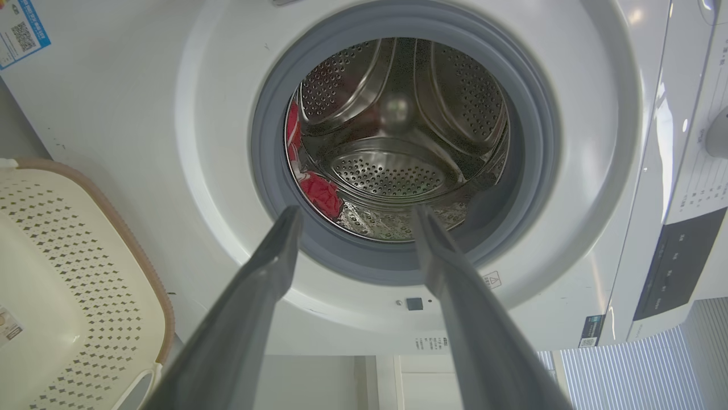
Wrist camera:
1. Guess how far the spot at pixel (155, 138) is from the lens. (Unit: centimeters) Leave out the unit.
33.1
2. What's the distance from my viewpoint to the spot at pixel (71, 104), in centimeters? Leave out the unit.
32.8
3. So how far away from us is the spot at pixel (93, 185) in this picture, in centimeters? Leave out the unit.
32.4
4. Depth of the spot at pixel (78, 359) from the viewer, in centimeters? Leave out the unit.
36.9
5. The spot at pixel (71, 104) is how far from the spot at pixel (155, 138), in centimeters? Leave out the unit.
11.8
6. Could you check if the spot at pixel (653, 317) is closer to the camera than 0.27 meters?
nope
